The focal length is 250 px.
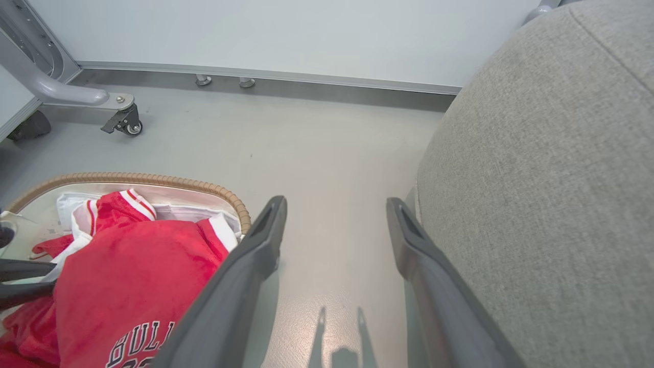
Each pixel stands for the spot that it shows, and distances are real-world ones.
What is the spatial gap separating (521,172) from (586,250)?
53 mm

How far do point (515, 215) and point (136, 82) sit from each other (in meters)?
0.835

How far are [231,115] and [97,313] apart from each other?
44.6cm

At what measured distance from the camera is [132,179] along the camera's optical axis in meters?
0.291

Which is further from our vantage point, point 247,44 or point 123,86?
point 123,86

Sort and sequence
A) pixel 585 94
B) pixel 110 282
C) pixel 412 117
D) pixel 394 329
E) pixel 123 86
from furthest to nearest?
pixel 123 86
pixel 412 117
pixel 394 329
pixel 110 282
pixel 585 94

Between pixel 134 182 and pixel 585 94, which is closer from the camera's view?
pixel 585 94

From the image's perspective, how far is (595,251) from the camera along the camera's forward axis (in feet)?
0.333

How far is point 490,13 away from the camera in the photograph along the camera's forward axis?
39.0 centimetres

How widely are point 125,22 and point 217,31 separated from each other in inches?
7.50

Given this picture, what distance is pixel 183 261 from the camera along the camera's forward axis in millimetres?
244

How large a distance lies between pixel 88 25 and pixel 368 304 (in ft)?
2.462

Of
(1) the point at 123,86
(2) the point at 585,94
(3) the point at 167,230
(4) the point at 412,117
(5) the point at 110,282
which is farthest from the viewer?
(1) the point at 123,86

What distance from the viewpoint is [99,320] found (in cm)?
20.1

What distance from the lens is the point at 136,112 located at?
50.5cm

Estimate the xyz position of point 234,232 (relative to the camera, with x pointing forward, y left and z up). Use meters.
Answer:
(0.284, 0.106, -0.057)

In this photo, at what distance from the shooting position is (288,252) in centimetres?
39.0

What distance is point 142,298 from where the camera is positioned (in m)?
0.215

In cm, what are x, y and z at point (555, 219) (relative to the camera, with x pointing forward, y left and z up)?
(12.0, -11.3, -1.8)

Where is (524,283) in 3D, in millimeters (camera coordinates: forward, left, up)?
(128, -104, -53)

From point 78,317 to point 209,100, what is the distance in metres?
0.509

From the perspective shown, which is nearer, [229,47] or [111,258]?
[111,258]

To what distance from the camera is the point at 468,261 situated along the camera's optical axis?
17.9cm
